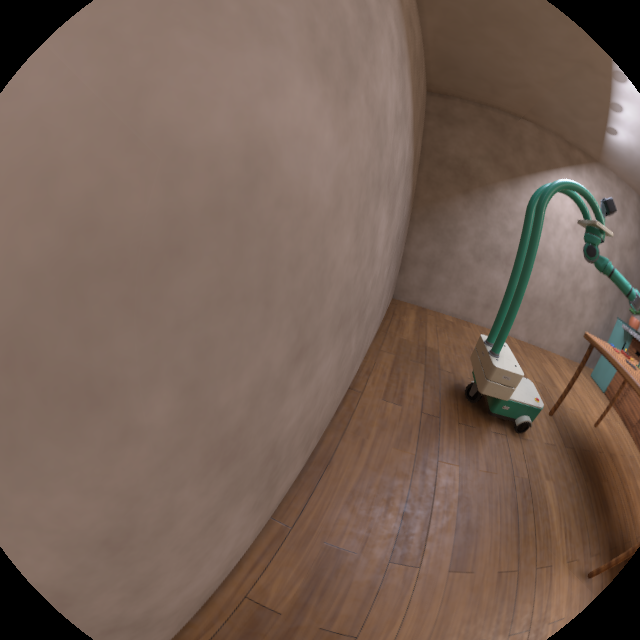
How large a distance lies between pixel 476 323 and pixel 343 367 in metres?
2.663

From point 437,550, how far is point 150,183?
120.9 centimetres

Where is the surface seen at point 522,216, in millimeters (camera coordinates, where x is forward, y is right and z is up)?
(1969, 2518, 1287)

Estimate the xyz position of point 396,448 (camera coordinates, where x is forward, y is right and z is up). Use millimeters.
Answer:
(1017, 382, -641)

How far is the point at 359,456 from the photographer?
96.6 centimetres

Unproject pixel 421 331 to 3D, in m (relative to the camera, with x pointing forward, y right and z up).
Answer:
(2.282, 1.046, -0.119)

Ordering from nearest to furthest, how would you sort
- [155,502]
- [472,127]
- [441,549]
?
[155,502] → [441,549] → [472,127]

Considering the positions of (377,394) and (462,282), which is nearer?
(377,394)

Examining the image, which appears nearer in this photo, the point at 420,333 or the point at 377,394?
the point at 377,394

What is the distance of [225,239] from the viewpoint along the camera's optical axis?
0.637 feet

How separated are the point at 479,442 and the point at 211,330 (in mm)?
1498

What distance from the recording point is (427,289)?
9.409 ft

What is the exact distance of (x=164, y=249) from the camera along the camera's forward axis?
0.456ft

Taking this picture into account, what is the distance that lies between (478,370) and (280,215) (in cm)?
149.2

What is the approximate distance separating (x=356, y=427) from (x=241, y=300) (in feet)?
3.580

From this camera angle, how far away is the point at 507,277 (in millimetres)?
2333

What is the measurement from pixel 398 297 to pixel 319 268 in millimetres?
2865

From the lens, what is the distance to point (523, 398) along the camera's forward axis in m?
1.067

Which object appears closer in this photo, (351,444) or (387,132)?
(387,132)

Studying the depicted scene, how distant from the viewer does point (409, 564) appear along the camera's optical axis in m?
0.483

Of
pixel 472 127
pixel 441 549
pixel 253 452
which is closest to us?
pixel 253 452

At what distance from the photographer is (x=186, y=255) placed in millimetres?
160

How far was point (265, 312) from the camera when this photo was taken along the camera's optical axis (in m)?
0.298
